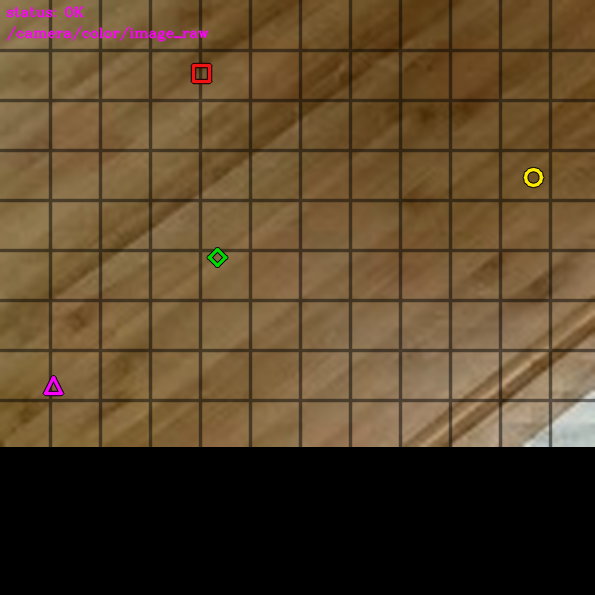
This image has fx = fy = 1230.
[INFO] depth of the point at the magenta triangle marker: 44.3 cm
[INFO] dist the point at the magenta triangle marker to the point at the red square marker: 11.8 cm
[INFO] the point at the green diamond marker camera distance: 43.8 cm
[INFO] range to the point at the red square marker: 44.6 cm
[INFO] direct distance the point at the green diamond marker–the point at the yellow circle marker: 11.3 cm
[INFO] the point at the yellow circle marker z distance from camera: 42.1 cm
